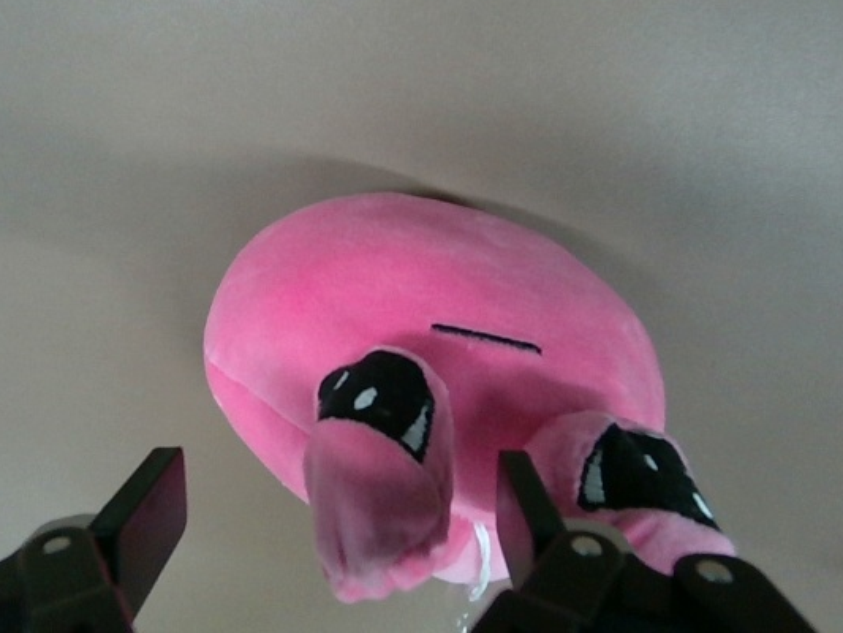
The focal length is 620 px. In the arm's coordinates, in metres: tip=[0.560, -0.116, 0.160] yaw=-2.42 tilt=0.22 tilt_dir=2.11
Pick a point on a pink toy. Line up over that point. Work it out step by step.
Pink toy: at (421, 285)
Where the gripper would land: (339, 491)
Offset right in the image ≈ 0.023 m
Offset up in the image ≈ 0.044 m
Image right, in the arm's axes = (cos(yaw), sin(yaw)) = (cos(-2.42), sin(-2.42)) = (-0.751, -0.661)
Image up, in the arm's axes = (-sin(yaw), cos(yaw)) = (0.661, -0.751)
Move = offset right * image right + offset up * image up = 0.023 * (-0.751, -0.661) + 0.044 * (0.661, -0.751) = (0.012, -0.048) m
New position = tip + move = (0.560, -0.116) + (0.012, -0.048) = (0.572, -0.164) m
Distance to move = sqrt(0.012^2 + (-0.048)^2) = 0.049 m
Already lined up (within 0.02 m)? 0.049 >= 0.02, so no
